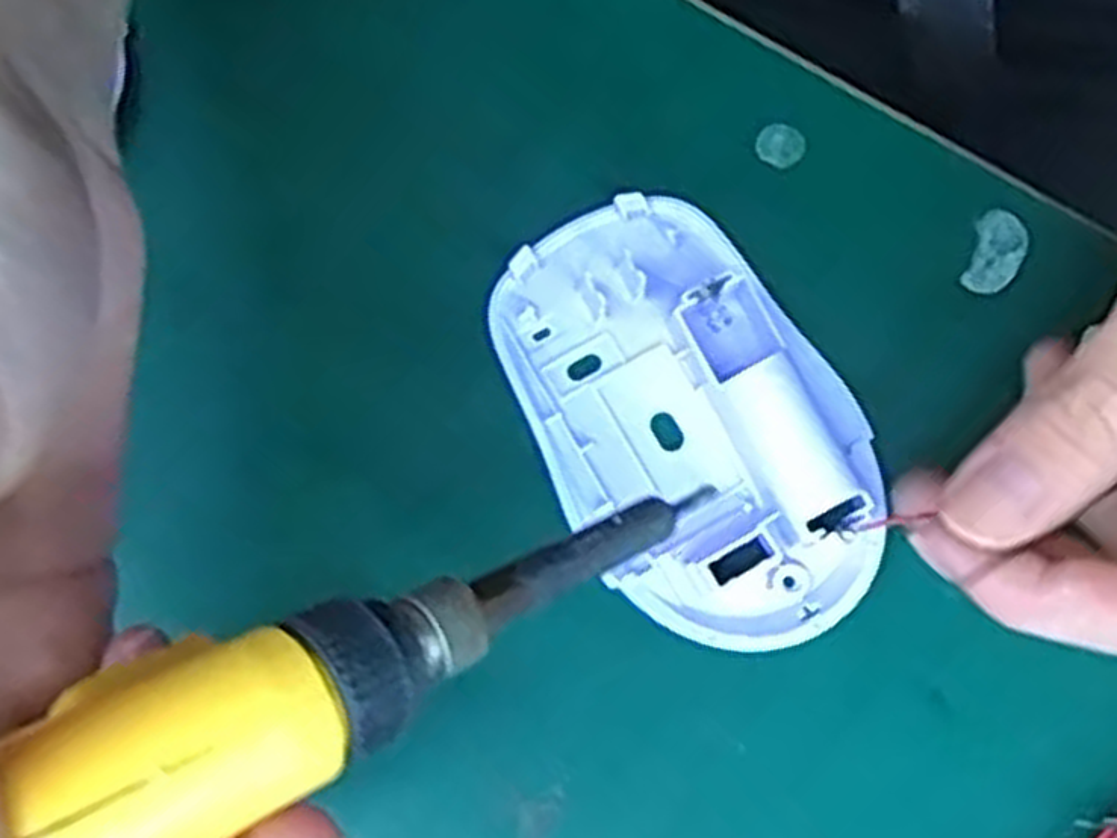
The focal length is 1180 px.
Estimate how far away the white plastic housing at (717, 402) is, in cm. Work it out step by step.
Opposite edges: (575, 219), (807, 642)
Real span ≈ 9.8 cm
Span in the image = √((807 − 575)² + (642 − 219)²) = 482 px
Distance from the camera = focal length × real span / span in the image = 1180 × 9.8 / 482 = 24.0 cm
